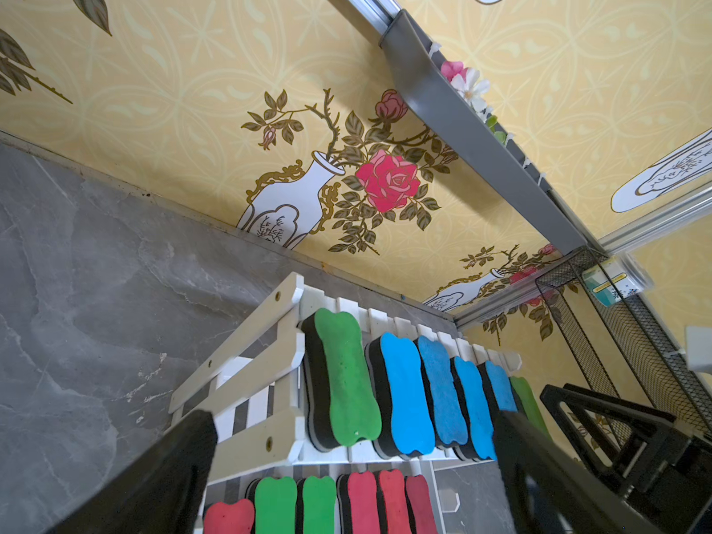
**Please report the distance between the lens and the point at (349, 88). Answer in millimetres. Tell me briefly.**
The depth is 398mm.

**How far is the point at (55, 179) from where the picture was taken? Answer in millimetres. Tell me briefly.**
It's about 387mm away.

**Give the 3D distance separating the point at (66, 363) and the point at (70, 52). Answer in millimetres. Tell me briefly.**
About 328mm.

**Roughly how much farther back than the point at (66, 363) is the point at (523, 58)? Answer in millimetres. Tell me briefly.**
About 78mm.

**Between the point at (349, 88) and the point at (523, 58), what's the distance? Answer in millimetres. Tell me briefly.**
Just about 233mm.

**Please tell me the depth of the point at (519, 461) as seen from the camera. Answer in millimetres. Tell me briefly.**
Somewhere near 85mm.

